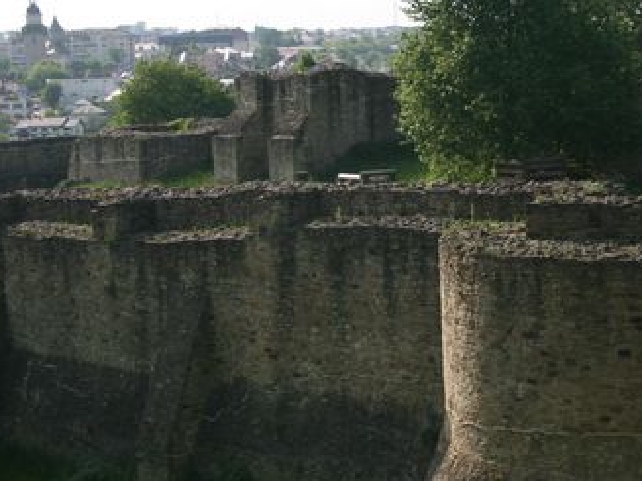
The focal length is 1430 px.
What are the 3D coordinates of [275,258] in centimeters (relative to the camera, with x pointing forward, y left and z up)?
(1878, 59, -23)

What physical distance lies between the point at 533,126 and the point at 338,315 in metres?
9.24

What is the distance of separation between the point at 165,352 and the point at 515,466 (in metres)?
6.59

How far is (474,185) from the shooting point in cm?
1885

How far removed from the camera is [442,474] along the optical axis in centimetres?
1598

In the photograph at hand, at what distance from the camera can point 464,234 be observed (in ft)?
52.7

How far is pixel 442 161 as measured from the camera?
27837mm

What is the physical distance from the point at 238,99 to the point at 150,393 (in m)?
18.1

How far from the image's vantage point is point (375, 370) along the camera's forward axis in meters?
17.8

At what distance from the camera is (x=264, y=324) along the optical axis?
19.1 meters

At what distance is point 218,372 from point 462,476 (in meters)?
5.17

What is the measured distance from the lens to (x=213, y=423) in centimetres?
1962

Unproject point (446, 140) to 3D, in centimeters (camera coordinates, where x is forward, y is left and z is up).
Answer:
(2757, -244, 194)

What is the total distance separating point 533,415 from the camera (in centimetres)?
1478

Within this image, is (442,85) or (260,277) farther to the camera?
(442,85)

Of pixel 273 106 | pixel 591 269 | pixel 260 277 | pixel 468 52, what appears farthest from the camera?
pixel 273 106

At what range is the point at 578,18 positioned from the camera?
1071 inches

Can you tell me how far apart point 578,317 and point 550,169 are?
297 inches

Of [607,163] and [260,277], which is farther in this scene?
[607,163]

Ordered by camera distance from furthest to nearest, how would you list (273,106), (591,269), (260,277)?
(273,106) → (260,277) → (591,269)

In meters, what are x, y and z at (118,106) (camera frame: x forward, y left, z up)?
(66.21, 9.32, 6.18)

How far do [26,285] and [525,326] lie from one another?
1044 centimetres

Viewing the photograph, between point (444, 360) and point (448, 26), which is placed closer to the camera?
point (444, 360)
